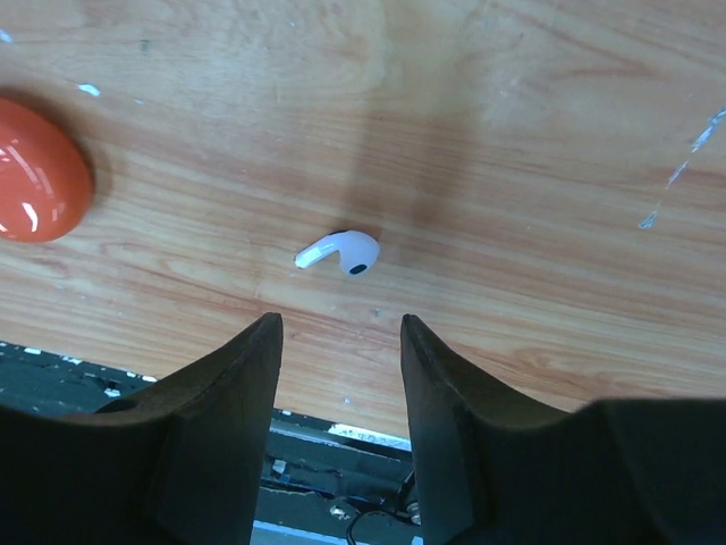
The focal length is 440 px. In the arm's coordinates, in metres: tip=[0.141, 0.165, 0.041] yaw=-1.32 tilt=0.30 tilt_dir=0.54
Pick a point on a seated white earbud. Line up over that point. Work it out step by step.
Seated white earbud: at (359, 249)
Where the gripper would land: (350, 278)
Offset right in the image ≈ 0.004 m
Offset up in the image ≈ 0.016 m
Image right, in the arm's axes = (cos(yaw), sin(yaw)) = (cos(-1.32), sin(-1.32)) = (0.248, -0.969)
Image up, in the arm's axes = (-sin(yaw), cos(yaw)) = (0.969, 0.248)
Move = offset right · image right + offset up · image up = 0.004 · (0.248, -0.969) + 0.016 · (0.969, 0.248) = (0.016, 0.000) m
Target = tip + move = (0.141, 0.165) + (0.016, 0.000) = (0.157, 0.165) m
Length of the move = √(0.016² + 0.000²) = 0.016 m
Lined up before the move (within 0.02 m)? 0.016 < 0.02, so yes
